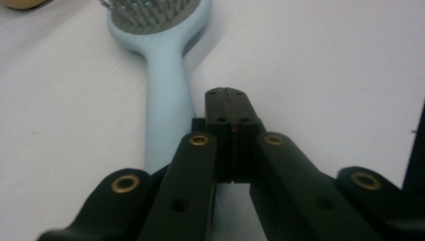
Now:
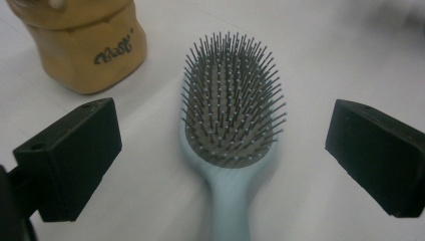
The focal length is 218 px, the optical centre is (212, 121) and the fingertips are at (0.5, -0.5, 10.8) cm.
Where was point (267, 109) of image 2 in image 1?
out of view
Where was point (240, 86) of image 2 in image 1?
out of view
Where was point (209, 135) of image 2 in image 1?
[131, 8]
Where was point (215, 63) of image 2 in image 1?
out of view
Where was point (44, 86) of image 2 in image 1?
out of view
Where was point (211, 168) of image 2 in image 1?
[137, 37]
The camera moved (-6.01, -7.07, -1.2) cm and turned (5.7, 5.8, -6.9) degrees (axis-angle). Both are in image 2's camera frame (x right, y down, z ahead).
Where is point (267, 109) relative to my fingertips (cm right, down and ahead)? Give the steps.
In image 1: out of view, so can't triangulate
Depth by eye ≈ 14.9 cm
Right of the camera = (x - centre x) × depth / focal length = (267 - 212) × 14.9 / 218 = 3.8 cm
Down from the camera = (y - centre y) × depth / focal length = (109 - 121) × 14.9 / 218 = -0.8 cm
Offset = (right, down, depth) - fingertips = (3.8, -0.8, 14.9) - (0.5, -0.5, 10.8) = (3.3, -0.3, 4.1) cm
If I closed now, would that point be between the fingertips? no
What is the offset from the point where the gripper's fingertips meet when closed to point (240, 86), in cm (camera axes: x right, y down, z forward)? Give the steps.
In image 1: out of view, so can't triangulate
Depth by eye ≈ 15.5 cm
Right of the camera = (x - centre x) × depth / focal length = (240 - 212) × 15.5 / 218 = 2.0 cm
Down from the camera = (y - centre y) × depth / focal length = (86 - 121) × 15.5 / 218 = -2.5 cm
Offset = (right, down, depth) - fingertips = (2.0, -2.5, 15.5) - (0.5, -0.5, 10.8) = (1.5, -2.0, 4.7) cm
If I closed now, would that point be between the fingertips? no
